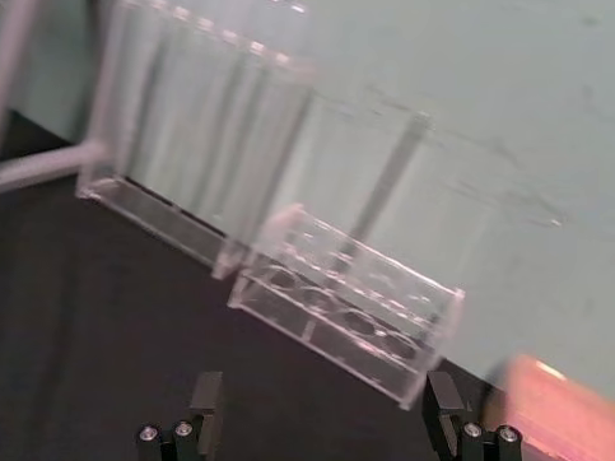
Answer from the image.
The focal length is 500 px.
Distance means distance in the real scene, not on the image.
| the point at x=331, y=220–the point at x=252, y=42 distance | 0.16 m |
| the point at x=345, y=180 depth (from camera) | 0.43 m |
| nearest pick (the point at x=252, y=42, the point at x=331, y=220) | The point at x=252, y=42 |
